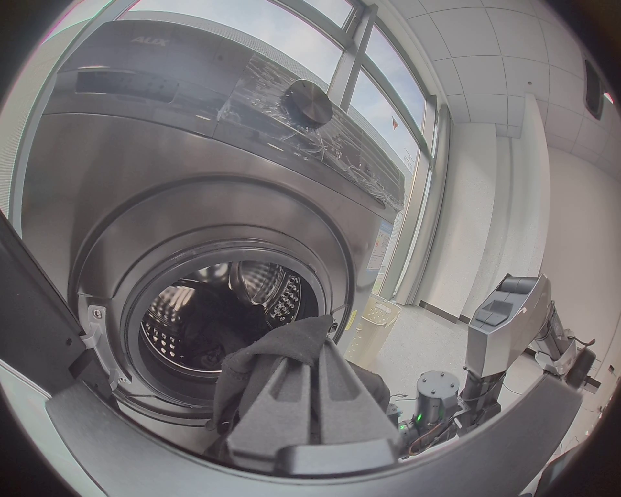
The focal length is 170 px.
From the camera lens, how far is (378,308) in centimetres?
97.6

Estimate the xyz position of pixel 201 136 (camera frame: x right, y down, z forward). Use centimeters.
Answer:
(-9.6, -9.8, 11.4)

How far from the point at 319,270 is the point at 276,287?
37.7 cm

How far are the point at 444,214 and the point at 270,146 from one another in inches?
96.59

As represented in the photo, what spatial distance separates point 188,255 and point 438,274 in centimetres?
252.3

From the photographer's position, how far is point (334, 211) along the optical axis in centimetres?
23.4

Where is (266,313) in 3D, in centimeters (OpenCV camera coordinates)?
(-15.6, 23.5, 57.0)

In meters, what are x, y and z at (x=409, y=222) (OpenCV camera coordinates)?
(1.190, -0.308, 1.816)

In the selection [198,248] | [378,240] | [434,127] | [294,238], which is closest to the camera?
[198,248]

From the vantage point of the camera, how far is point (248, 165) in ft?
0.49

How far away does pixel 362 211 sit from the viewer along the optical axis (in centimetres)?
27.2

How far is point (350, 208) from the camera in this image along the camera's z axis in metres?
0.25

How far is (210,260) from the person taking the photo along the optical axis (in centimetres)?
15.8

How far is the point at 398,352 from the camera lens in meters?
0.98

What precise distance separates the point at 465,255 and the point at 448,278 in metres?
0.37

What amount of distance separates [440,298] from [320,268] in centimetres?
242.1

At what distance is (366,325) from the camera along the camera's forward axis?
2.143 ft

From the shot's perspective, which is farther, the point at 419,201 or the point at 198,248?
the point at 419,201

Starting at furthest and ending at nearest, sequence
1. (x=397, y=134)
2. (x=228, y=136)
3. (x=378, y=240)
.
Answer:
(x=397, y=134) → (x=378, y=240) → (x=228, y=136)

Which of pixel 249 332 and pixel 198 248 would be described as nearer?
pixel 198 248

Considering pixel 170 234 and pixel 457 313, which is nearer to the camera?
pixel 170 234

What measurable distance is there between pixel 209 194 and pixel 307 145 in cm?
11.8

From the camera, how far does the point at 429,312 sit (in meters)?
1.93
